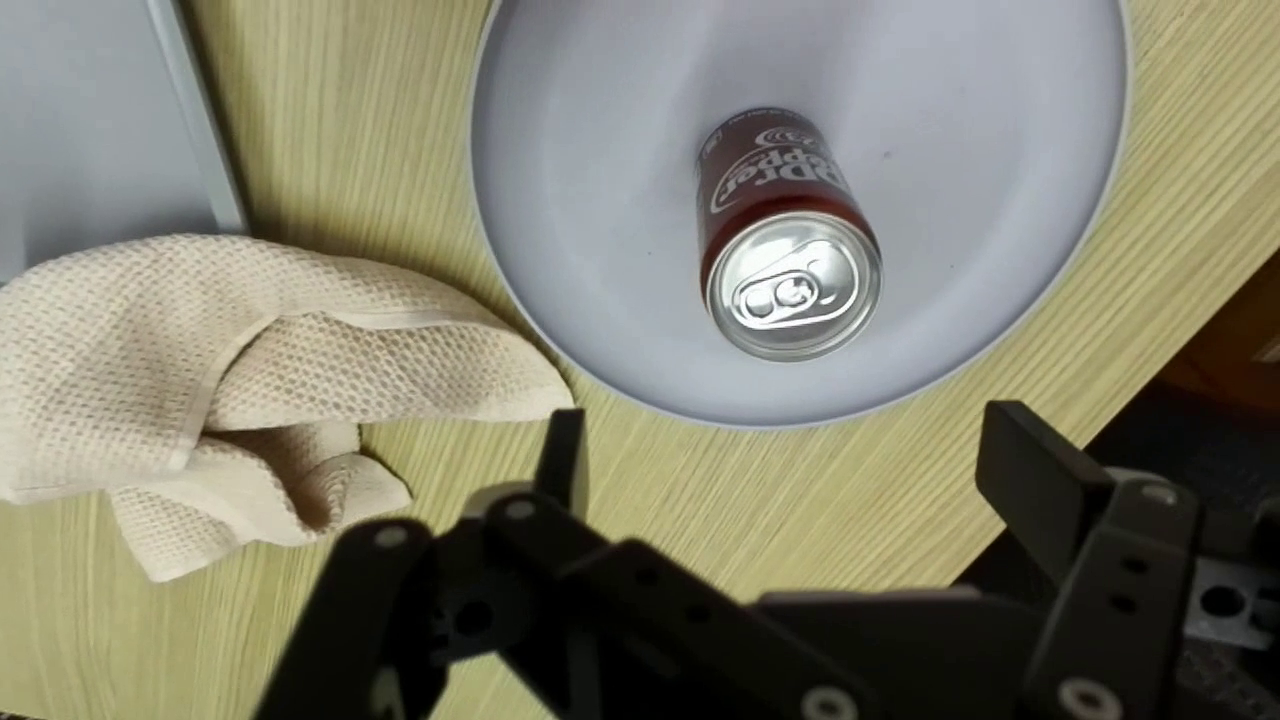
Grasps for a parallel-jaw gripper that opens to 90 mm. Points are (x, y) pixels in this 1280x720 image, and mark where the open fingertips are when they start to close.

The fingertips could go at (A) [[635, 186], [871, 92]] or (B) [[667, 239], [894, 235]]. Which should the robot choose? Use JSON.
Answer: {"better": "B", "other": "slips"}

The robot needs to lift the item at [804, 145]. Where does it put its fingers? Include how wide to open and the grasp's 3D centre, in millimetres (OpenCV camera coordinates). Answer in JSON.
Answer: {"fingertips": [[673, 280], [895, 209]], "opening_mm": 78, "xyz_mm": [46, -36, 251]}

